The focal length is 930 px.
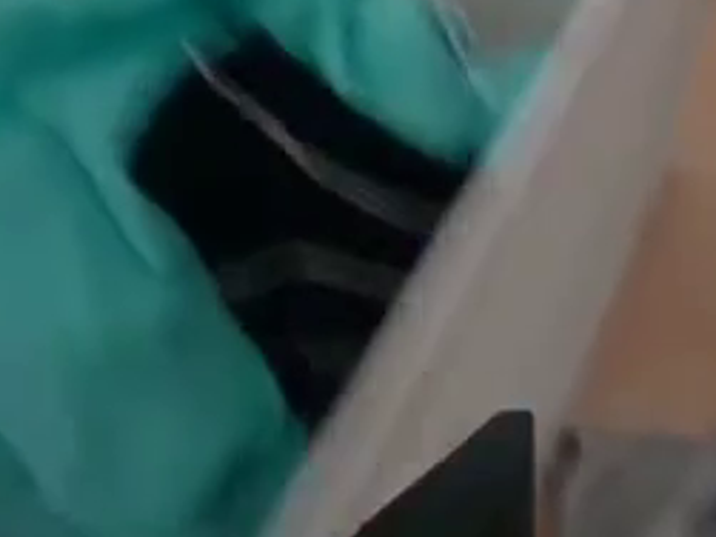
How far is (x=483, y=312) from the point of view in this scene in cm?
18.4

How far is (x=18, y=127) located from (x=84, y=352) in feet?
0.232

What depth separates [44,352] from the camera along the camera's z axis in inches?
10.52

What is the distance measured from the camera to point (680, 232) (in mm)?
414

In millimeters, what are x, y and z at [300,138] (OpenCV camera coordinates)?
(-15, -37, 273)

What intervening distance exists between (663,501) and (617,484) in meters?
0.019

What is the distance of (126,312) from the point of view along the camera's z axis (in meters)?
0.272

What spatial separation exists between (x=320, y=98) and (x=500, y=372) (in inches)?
3.92

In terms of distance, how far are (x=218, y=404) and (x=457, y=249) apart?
12.7cm

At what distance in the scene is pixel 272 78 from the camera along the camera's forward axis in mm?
275

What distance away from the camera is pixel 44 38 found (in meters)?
0.289

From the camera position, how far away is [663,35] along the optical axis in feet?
0.905

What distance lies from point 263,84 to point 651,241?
0.214 m

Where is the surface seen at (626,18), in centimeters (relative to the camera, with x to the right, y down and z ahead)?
(6.3, -6.0, 21.4)

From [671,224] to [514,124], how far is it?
25.9 centimetres

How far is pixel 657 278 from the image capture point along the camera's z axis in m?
0.401

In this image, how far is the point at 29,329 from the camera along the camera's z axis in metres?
0.269

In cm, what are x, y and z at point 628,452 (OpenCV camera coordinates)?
(10.7, 7.3, 35.4)
